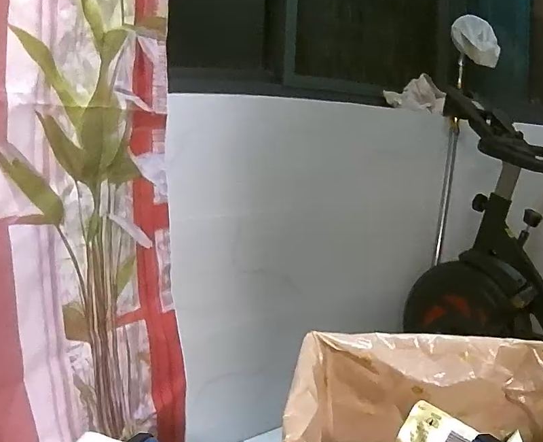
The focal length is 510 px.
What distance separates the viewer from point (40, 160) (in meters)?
0.565

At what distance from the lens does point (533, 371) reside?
1.320ft

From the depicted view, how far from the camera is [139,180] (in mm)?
791

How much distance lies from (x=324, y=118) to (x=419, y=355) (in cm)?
109.7

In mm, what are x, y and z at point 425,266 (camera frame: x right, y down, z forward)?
(545, 154, 1747)

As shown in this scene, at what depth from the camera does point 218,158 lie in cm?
124.6

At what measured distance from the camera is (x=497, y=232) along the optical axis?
1.325 meters

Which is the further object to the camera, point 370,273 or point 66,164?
point 370,273

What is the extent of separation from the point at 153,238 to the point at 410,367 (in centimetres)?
54.1

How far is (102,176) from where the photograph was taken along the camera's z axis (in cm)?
69.4

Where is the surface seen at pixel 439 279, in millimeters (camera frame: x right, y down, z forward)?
(515, 171, 1497)

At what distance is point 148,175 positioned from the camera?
2.683 feet

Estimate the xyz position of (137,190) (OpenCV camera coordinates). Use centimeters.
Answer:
(-21.1, -5.3, 78.5)

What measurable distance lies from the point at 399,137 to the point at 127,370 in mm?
1181

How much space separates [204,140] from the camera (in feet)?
3.985

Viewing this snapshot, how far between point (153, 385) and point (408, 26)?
1543mm

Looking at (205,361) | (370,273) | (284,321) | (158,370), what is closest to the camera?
(158,370)

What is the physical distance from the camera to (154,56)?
0.796m

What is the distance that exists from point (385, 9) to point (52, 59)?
143.6 centimetres

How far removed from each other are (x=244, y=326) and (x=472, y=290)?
26.04 inches

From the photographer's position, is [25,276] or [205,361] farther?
[205,361]

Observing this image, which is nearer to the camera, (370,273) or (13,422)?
(13,422)

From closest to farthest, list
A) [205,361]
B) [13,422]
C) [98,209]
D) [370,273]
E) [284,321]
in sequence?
[13,422] → [98,209] → [205,361] → [284,321] → [370,273]
